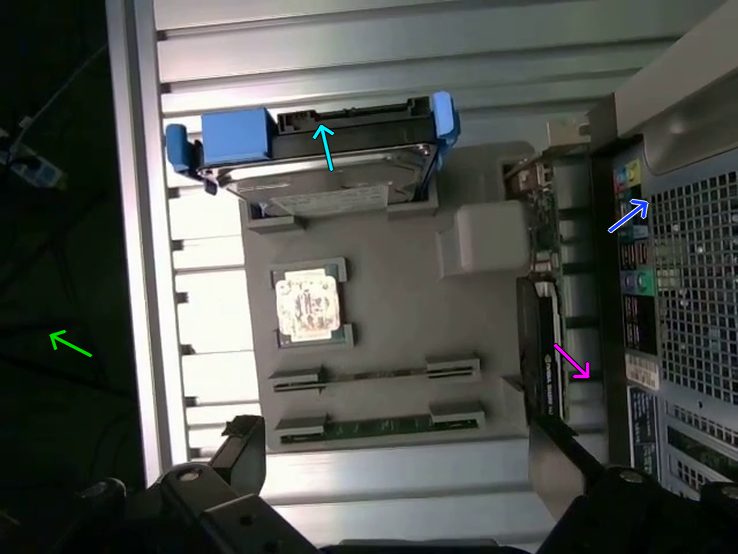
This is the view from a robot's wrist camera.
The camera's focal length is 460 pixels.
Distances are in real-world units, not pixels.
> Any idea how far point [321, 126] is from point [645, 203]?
approx. 21.1 cm
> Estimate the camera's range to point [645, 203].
approx. 27.4 cm
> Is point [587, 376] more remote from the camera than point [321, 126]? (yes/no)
yes
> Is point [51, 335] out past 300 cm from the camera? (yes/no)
no
